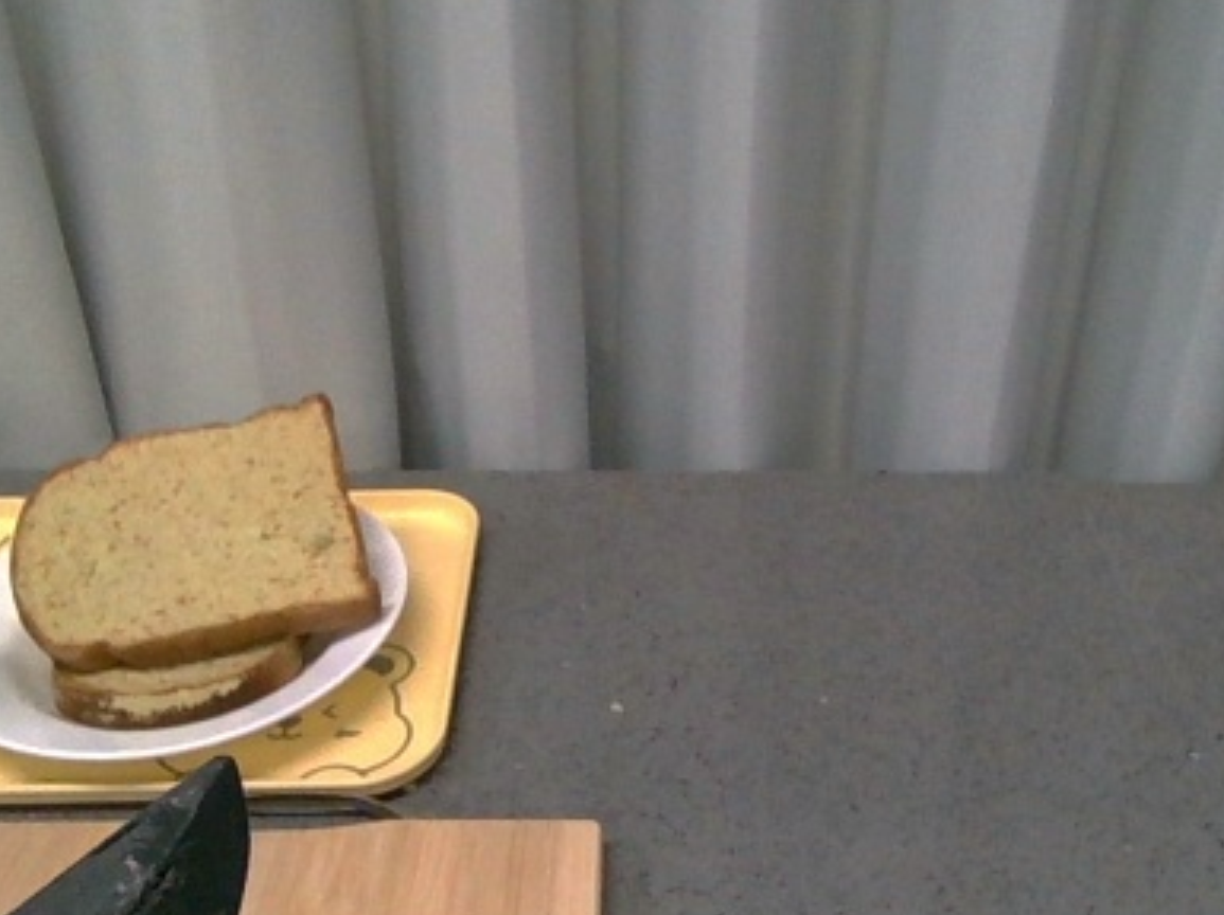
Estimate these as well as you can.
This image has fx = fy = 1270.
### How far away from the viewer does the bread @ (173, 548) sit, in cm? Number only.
51.3

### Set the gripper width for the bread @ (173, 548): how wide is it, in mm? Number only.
136

